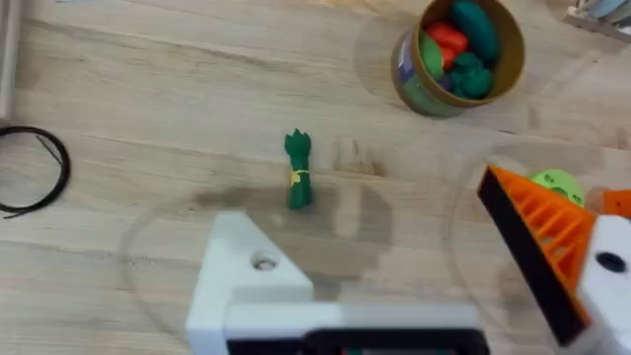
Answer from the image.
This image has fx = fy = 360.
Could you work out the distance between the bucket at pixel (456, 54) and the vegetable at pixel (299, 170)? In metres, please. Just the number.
0.263
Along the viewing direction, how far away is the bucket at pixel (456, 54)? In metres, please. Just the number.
0.483
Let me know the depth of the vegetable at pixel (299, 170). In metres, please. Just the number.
0.470
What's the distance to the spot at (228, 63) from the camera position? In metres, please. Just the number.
0.509
